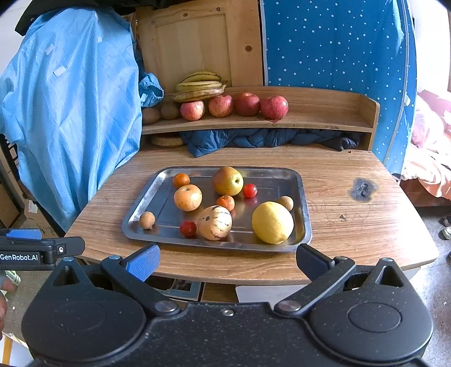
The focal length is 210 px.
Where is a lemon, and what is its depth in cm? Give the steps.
Pixel: (273, 224)
Opposite edges: (258, 236), (286, 208)
Size in the image = √((286 - 258)² + (236 - 208)²) = 40 px
Physical size ≈ 5.3 cm
Depth = focal length × physical size / size in the image = 210 × 5.3 / 40 = 27.8 cm
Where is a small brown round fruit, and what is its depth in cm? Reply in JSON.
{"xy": [148, 218], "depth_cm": 32.1}
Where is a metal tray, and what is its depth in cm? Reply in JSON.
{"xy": [274, 182], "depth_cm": 39.9}
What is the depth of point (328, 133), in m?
0.480
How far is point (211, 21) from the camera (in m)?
0.419
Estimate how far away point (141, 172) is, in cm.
47.5
